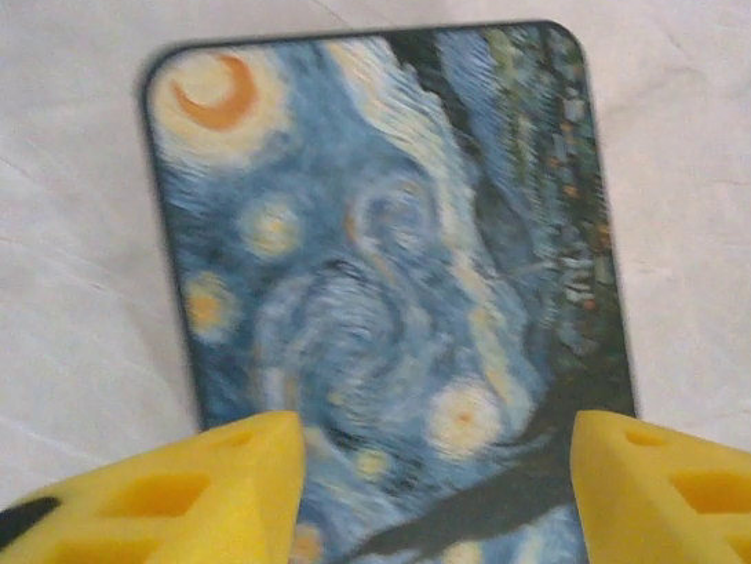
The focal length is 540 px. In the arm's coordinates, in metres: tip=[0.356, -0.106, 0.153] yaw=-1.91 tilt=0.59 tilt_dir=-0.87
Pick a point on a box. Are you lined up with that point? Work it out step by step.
Box: pixel (385, 262)
Spot straight below the gripper: (368, 374)
Error right in the picture ≈ 0.004 m
Error up in the picture ≈ 0.030 m
Picture right, in the arm's axes = (cos(yaw), sin(yaw)) = (cos(-1.91), sin(-1.91)) = (-0.333, -0.943)
Picture up, in the arm's axes = (-sin(yaw), cos(yaw)) = (0.943, -0.333)
Move = error right × picture right + error up × picture up = 0.004 × (-0.333, -0.943) + 0.030 × (0.943, -0.333) = (0.027, -0.014) m
Target = tip + move = (0.356, -0.106) + (0.027, -0.014) = (0.383, -0.120) m
Length of the move = √(0.027² + (-0.014)²) = 0.030 m
Lined up (within 0.02 m)? 0.030 ≥ 0.02, so no
